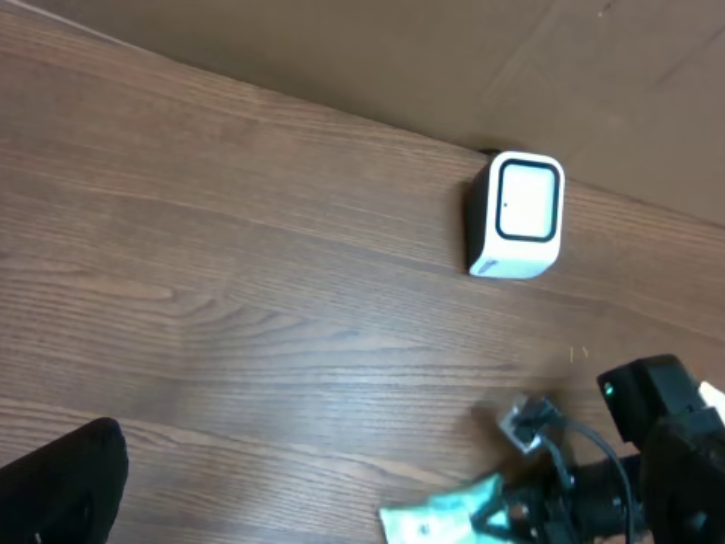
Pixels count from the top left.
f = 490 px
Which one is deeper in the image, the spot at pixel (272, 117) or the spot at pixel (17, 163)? the spot at pixel (272, 117)
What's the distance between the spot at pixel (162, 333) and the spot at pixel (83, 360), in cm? approx. 6.9 centimeters
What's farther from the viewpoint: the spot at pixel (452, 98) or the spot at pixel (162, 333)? the spot at pixel (452, 98)
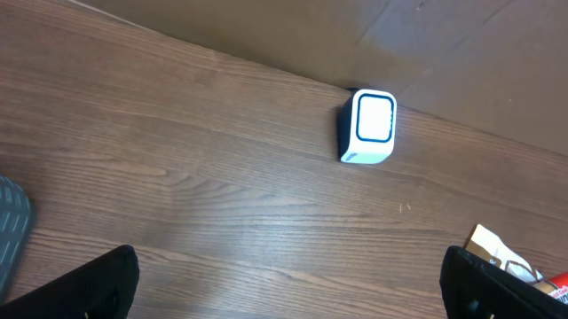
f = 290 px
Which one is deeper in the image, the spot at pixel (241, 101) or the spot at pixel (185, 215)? the spot at pixel (241, 101)
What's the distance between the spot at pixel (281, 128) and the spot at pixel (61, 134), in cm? approx. 36.2 centimeters
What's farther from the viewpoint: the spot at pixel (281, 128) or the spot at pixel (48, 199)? the spot at pixel (281, 128)
